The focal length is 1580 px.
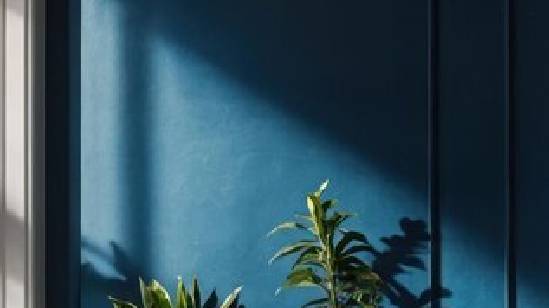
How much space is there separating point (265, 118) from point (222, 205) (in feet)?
1.43

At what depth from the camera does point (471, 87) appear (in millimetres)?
7165

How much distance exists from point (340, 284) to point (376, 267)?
24cm

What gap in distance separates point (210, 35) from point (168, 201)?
30.6 inches

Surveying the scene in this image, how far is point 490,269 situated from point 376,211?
0.57m

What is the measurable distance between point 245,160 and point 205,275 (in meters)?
0.55

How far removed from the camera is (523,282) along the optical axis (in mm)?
7119

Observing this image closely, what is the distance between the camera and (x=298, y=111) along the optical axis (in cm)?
715

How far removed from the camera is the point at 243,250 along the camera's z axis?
713 centimetres

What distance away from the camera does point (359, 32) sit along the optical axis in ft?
23.5

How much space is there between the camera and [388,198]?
7.13 meters

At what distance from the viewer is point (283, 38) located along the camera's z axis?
717 centimetres

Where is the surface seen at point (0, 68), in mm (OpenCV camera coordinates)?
(-1224, -384, 7037)

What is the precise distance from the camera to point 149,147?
715 cm

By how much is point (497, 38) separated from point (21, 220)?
229 centimetres

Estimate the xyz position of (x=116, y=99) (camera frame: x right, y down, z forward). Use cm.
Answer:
(-72, -25, 717)

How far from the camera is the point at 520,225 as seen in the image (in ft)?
23.4

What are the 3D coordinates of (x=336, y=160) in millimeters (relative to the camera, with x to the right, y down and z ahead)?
(280, 27, 7137)
